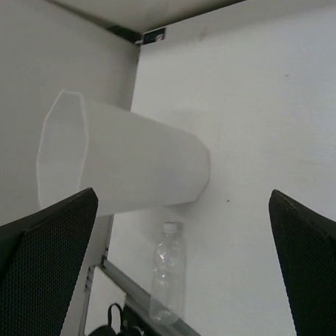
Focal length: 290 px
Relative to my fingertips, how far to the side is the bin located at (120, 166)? 10.9 centimetres left
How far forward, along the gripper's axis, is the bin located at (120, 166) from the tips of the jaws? 19.8 centimetres
